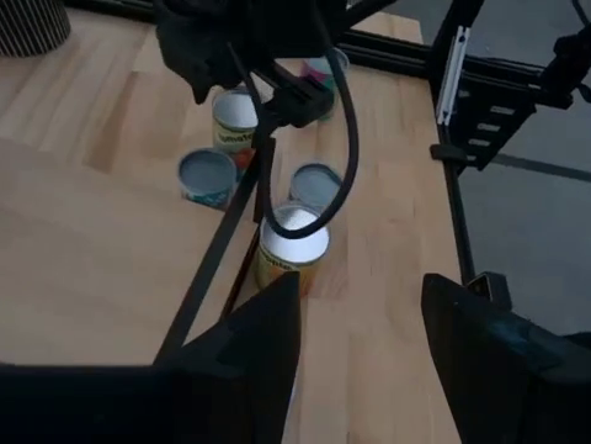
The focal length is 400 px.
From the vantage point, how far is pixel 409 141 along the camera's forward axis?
614 millimetres

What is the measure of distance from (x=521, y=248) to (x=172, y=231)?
160.6 cm

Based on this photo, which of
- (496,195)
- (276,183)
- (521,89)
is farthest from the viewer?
(496,195)

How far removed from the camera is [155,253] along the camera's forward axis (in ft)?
1.338

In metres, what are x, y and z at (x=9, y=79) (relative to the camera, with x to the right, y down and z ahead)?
(-0.371, -0.186, 0.556)

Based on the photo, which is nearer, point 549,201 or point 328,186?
point 328,186

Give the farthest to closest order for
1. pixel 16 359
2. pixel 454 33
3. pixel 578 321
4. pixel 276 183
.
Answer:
pixel 578 321 > pixel 454 33 > pixel 276 183 > pixel 16 359

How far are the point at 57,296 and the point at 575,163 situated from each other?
233.5 centimetres

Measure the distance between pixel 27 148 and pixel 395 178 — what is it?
0.447 m

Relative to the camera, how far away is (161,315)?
1.236 ft

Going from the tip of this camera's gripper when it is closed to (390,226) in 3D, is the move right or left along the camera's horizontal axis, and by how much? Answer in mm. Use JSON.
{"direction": "right", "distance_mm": 107}

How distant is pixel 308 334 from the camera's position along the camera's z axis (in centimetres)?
42.9

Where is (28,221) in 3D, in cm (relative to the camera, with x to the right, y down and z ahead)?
(-25.6, 0.0, 40.7)

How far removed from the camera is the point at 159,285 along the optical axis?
392 millimetres

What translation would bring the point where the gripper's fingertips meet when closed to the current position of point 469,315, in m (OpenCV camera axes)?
(0.014, -0.002, -0.032)

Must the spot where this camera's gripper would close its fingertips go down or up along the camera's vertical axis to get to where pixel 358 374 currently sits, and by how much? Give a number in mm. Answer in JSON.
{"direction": "down", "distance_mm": 140}

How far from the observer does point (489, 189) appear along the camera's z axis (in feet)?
5.763

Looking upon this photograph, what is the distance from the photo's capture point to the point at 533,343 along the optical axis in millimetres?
63

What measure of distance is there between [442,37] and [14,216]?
0.644m

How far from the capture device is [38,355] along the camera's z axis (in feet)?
1.134

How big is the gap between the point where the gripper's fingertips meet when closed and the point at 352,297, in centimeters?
36.1

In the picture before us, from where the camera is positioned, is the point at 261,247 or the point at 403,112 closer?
the point at 261,247

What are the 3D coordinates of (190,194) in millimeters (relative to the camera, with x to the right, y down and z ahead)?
(-113, -30, 447)

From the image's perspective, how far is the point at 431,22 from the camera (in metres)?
2.386

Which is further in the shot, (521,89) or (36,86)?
(521,89)

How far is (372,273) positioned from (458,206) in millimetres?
183

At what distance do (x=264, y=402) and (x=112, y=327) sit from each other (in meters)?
0.342
